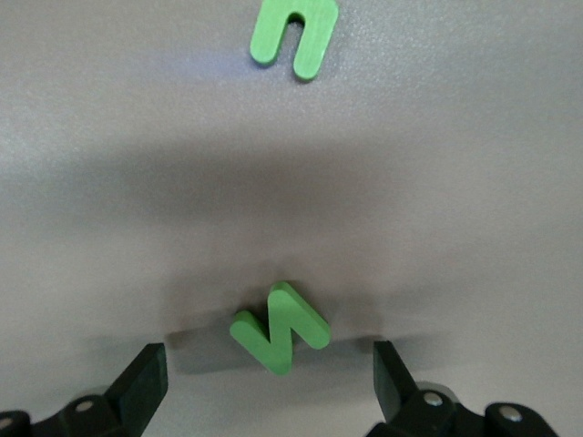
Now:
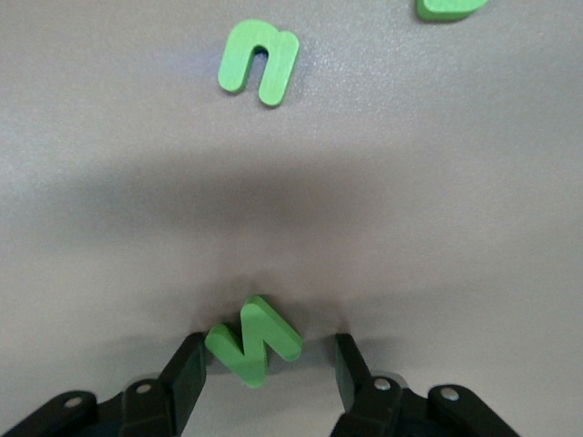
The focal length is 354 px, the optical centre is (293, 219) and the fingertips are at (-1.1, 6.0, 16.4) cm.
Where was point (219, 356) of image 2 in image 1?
[243, 343]
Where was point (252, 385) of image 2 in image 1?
[277, 373]
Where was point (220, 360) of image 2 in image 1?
[245, 347]
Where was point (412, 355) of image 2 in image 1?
[443, 350]
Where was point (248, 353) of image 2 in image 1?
[274, 341]
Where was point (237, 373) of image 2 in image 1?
[261, 361]
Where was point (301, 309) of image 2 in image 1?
[329, 296]
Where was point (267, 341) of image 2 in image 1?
[294, 329]
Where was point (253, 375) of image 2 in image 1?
[279, 363]
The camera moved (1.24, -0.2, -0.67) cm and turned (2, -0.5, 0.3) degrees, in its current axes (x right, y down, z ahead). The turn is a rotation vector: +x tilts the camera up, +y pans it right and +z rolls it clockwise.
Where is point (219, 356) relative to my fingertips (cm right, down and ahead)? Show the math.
Same point in image 1: (243, 343)
Lens distortion: small
Without the rotation = (243, 343) rotated by (-2, 0.5, -0.3) degrees = (246, 357)
Parallax in x = 246 - 219 = 27 px
Pixels from centre = 246 - 293 = -47 px
Depth = (focal length × move right - pixels from centre × move ahead) / parallax = (354 × 1.24 - (-47) × (-0.67)) / 27 = (438.96 - 31.49) / 27 = 407.47 / 27 = 15.1 cm
Right of the camera = (x - centre x) × depth / focal length = (219 - 293) × 15.1 / 354 = -3.2 cm
Down from the camera = (y - centre y) × depth / focal length = (356 - 219) × 15.1 / 354 = 5.8 cm
Offset = (right, down, depth) - fingertips = (-3.2, 5.8, 15.1) - (-1.1, 6.0, 16.4) = (-2.1, -0.2, -1.3) cm
Between the fingers? maybe
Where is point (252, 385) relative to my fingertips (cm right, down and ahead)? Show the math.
Same point in image 1: (277, 373)
Lens distortion: small
Without the rotation = (277, 373) rotated by (-2, 0.5, -0.3) degrees = (281, 388)
Parallax in x = 281 - 252 = 29 px
Pixels from centre = 281 - 293 = -12 px
Depth = (focal length × move right - pixels from centre × move ahead) / parallax = (354 × 1.24 - (-12) × (-0.67)) / 29 = (438.96 - 8.04) / 29 = 430.92 / 29 = 14.9 cm
Right of the camera = (x - centre x) × depth / focal length = (252 - 293) × 14.9 / 354 = -1.7 cm
Down from the camera = (y - centre y) × depth / focal length = (385 - 219) × 14.9 / 354 = 7.0 cm
Offset = (right, down, depth) - fingertips = (-1.7, 7.0, 14.9) - (-1.1, 6.0, 16.4) = (-0.6, 1.0, -1.5) cm
Between the fingers? yes
